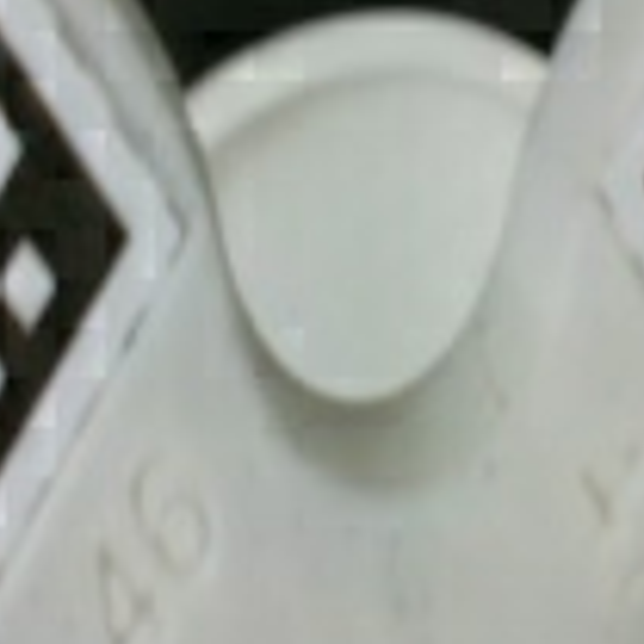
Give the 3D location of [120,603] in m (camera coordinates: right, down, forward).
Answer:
(-0.014, 0.011, 0.069)

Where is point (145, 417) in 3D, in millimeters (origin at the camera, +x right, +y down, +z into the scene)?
(-12, 4, 66)

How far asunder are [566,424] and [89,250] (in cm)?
3.3

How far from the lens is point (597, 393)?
2.68 inches

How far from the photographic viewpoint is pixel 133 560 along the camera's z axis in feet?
0.22

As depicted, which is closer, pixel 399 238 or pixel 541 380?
pixel 541 380

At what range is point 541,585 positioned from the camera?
0.07m

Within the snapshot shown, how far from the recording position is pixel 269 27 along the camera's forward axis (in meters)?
0.22

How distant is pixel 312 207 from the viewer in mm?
219

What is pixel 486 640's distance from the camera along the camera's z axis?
7.2 centimetres

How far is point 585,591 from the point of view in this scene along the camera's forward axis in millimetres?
71

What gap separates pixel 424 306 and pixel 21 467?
0.17 metres

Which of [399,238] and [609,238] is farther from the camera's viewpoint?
[399,238]

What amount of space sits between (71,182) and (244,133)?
0.15 meters

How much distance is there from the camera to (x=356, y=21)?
8.10 inches

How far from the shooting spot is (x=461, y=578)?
0.233 ft

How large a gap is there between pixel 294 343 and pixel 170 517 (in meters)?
0.15

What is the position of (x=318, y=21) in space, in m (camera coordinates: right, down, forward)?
(-0.001, -0.038, 0.220)
